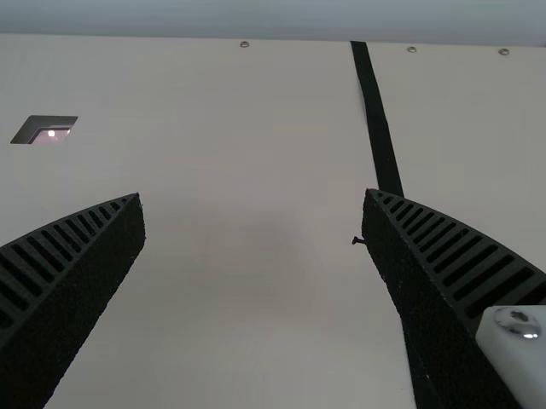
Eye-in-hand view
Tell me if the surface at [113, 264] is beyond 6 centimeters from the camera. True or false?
true
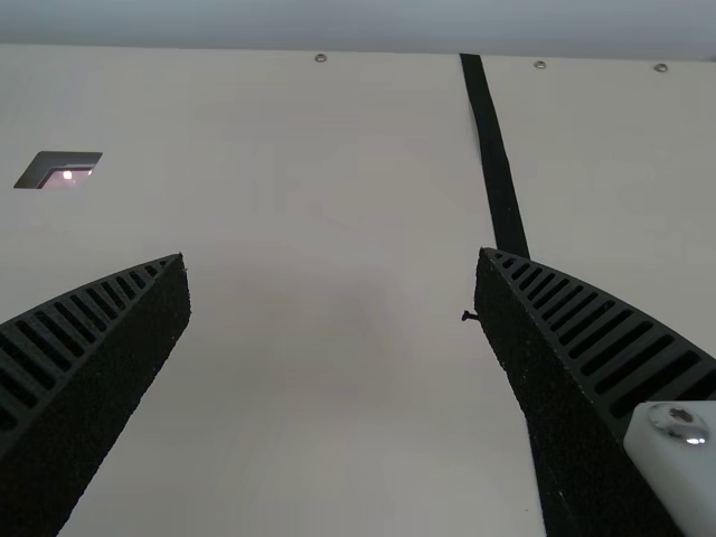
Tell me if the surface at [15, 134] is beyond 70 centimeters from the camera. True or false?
false
